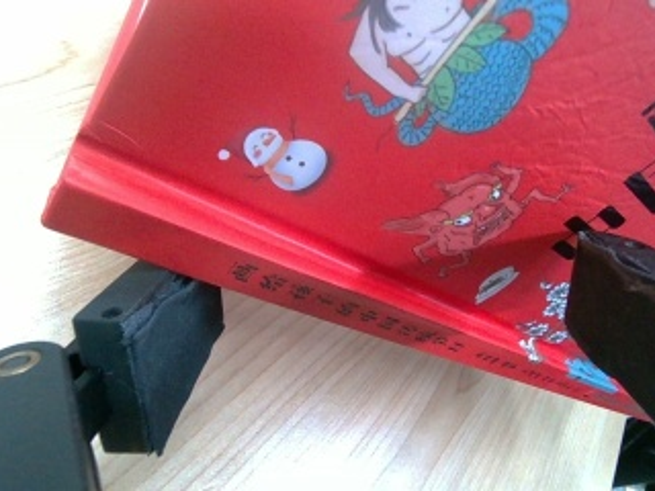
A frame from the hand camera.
1. The spot at pixel (373, 365) and the spot at pixel (328, 238): which of them is farther from the lens?
spot at pixel (373, 365)
2. The spot at pixel (439, 418) and the spot at pixel (348, 70): which of them is farther from the lens?
spot at pixel (439, 418)
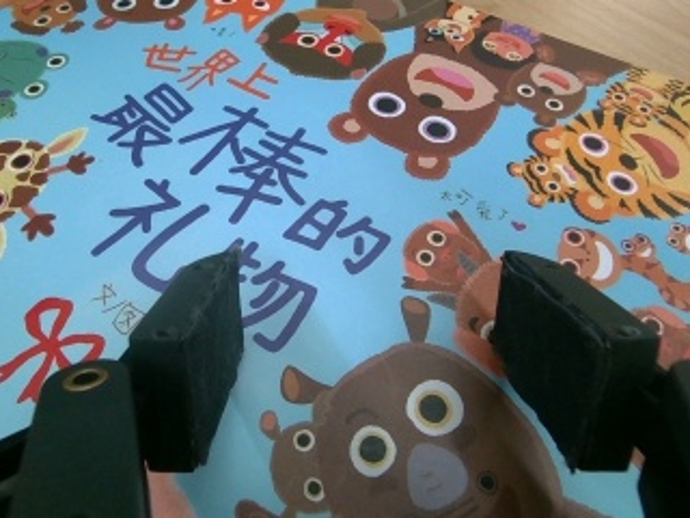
3. The spot at pixel (195, 212) and the spot at pixel (598, 385): which of them is farther from the lens?
spot at pixel (195, 212)
4. The spot at pixel (257, 132) and the spot at pixel (108, 344): which of them is farther from the lens?
spot at pixel (257, 132)
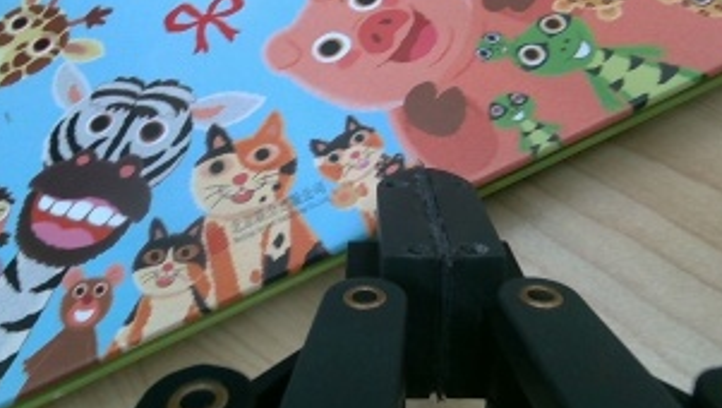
5. The spot at pixel (325, 94) and the spot at pixel (464, 174): which of them is farther from the lens?
spot at pixel (325, 94)
